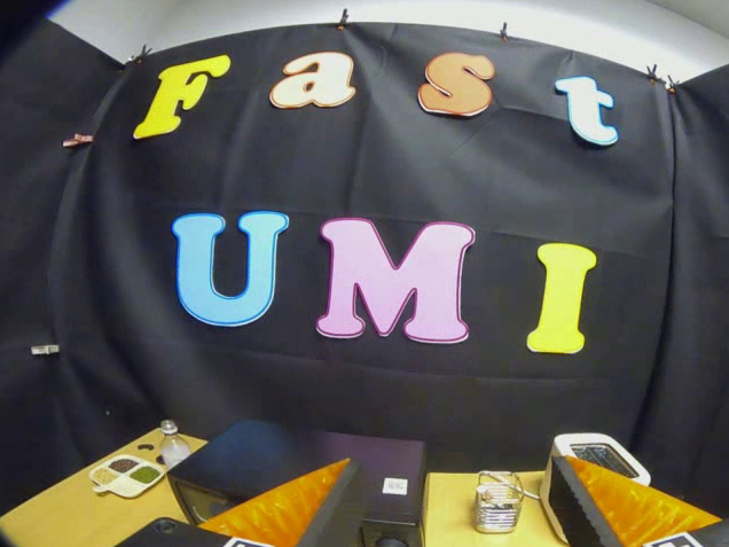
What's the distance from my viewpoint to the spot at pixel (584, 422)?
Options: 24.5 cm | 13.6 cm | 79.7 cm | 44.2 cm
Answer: 79.7 cm
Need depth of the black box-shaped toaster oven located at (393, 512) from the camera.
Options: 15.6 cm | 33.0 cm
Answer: 33.0 cm
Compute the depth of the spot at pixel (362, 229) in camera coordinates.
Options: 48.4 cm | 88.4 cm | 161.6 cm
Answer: 88.4 cm
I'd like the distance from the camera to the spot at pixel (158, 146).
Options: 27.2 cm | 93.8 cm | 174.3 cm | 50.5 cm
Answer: 93.8 cm
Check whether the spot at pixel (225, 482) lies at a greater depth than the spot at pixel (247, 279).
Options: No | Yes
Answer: No
